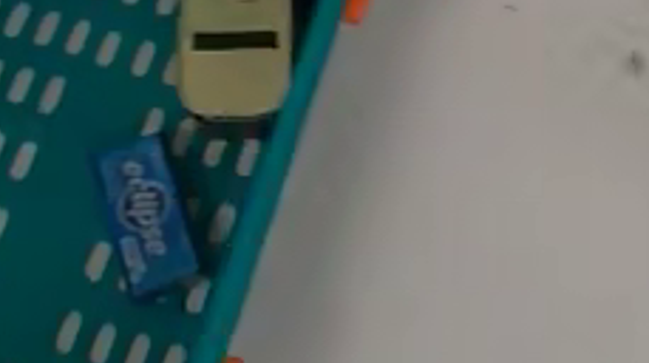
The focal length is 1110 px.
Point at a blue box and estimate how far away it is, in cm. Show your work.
Pixel: (145, 216)
Endpoints: (124, 147), (167, 291)
Size in the image = sqrt((167 - 124)^2 + (291 - 147)^2) = 150 px
Real size ≈ 7.6 cm
Distance from the camera = focal length * real size / size in the image = 1110 * 7.6 / 150 = 56.2 cm
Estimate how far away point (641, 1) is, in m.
0.475
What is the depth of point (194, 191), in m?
0.577
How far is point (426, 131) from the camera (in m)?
0.447
